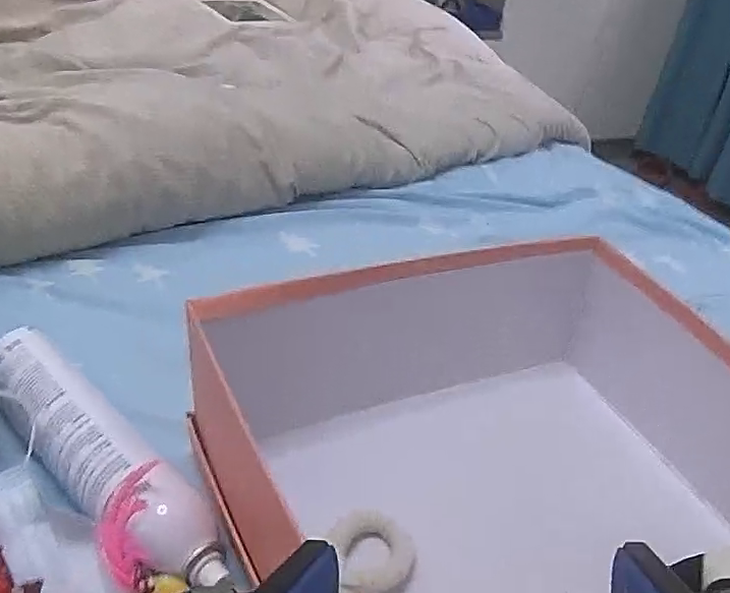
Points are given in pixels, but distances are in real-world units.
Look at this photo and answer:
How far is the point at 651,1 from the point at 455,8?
672mm

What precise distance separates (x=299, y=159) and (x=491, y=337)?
0.28 m

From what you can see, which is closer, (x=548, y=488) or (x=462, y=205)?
(x=548, y=488)

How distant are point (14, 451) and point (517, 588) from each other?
331 millimetres

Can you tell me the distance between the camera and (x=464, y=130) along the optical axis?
89.1 centimetres

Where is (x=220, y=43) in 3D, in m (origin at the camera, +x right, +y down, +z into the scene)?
(-0.190, -0.324, 0.929)

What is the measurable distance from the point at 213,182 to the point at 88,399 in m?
0.29

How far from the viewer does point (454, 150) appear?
34.12 inches

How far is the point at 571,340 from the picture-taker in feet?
1.92

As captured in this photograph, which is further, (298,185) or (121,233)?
(298,185)

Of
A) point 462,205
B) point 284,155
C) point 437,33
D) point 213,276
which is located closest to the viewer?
point 213,276

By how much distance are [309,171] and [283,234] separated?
2.83 inches

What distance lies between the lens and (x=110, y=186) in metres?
0.63

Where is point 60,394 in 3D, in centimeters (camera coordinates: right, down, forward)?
(-18.9, 5.5, 44.3)

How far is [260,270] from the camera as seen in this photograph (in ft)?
2.15

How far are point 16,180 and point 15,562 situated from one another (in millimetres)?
343

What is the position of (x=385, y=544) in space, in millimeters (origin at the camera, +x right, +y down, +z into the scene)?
(10, 147, 438)

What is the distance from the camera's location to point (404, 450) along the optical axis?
1.655 ft

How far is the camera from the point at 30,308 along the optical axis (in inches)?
22.84

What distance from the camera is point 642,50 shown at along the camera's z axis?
2.20m

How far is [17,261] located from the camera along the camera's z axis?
2.038ft

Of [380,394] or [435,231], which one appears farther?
[435,231]

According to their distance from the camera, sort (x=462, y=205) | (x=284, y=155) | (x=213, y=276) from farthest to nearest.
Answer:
(x=462, y=205), (x=284, y=155), (x=213, y=276)
